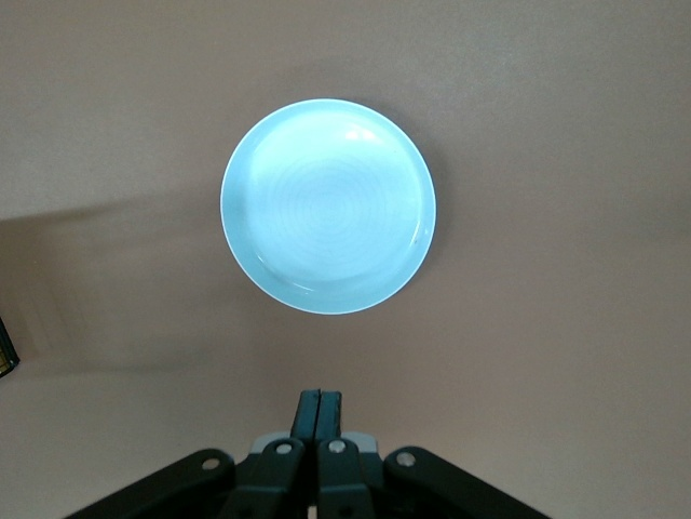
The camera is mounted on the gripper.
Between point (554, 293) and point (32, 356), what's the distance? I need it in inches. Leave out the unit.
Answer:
21.4
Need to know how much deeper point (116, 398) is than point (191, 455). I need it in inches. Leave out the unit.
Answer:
13.8
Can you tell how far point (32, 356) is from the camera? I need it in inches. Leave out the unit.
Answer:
17.9
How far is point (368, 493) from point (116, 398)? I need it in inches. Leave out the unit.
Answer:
18.3
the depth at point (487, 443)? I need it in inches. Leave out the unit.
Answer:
16.9
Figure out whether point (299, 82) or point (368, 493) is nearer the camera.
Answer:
point (368, 493)
